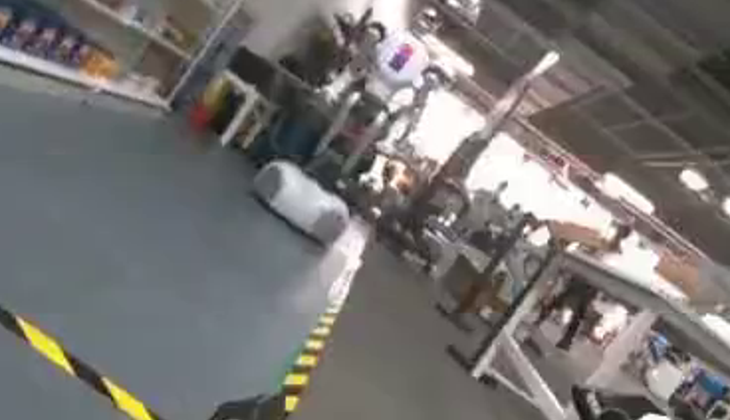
Which is farther away in this picture, the spot at pixel 10,100 or the spot at pixel 455,236? Return JSON. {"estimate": "spot at pixel 455,236"}
Which is farther away in this picture, the spot at pixel 580,38 or the spot at pixel 80,337? Return JSON. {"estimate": "spot at pixel 580,38"}
Which is farther away in this picture, the spot at pixel 165,78 or the spot at pixel 288,244? Return JSON. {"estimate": "spot at pixel 165,78"}
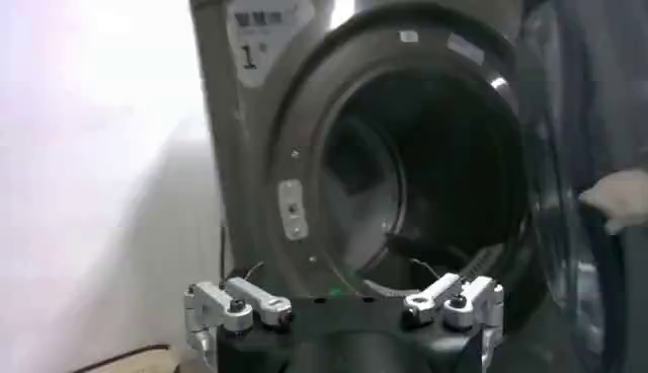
Which is farther away in this picture, the spot at pixel 285,110 or the spot at pixel 43,123? Return JSON. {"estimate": "spot at pixel 43,123"}
Which is farther away in this picture, the spot at pixel 483,80 or the spot at pixel 30,116? Return JSON. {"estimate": "spot at pixel 30,116"}
Which is farther away in this picture, the spot at pixel 102,265 or the spot at pixel 324,35? Return JSON. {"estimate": "spot at pixel 102,265"}
